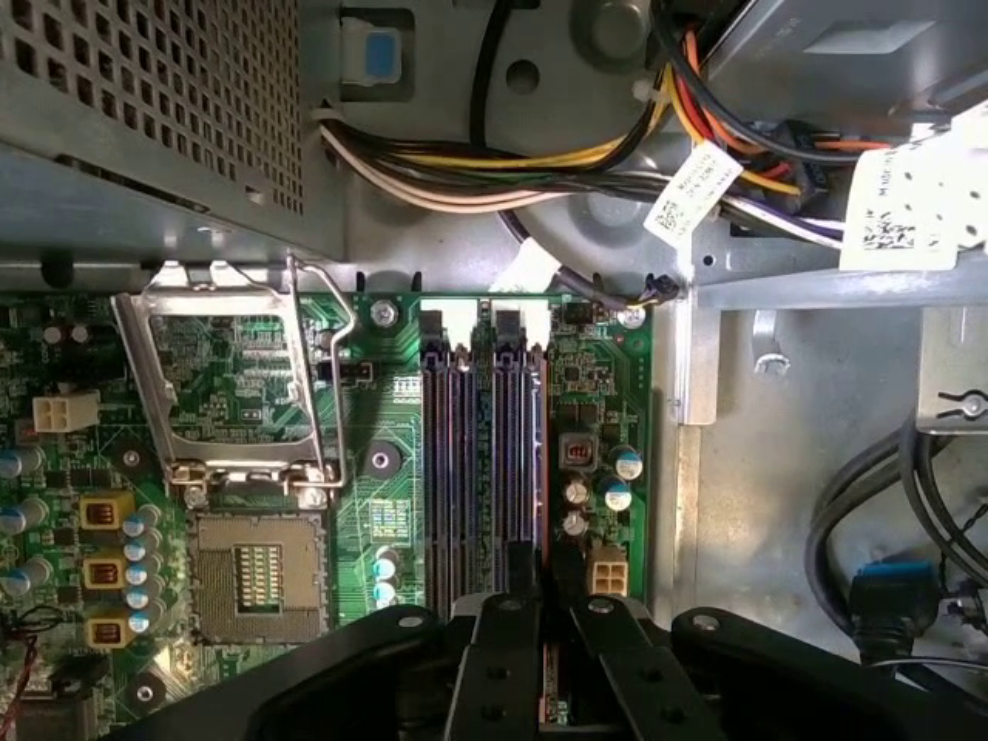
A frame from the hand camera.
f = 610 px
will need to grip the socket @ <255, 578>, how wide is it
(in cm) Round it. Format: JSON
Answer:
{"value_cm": 4}
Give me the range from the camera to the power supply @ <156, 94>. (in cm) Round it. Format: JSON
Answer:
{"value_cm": 8}
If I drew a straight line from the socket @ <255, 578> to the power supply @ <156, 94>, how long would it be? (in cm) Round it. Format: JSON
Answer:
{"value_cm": 15}
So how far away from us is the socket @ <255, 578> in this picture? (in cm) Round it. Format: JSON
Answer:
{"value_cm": 19}
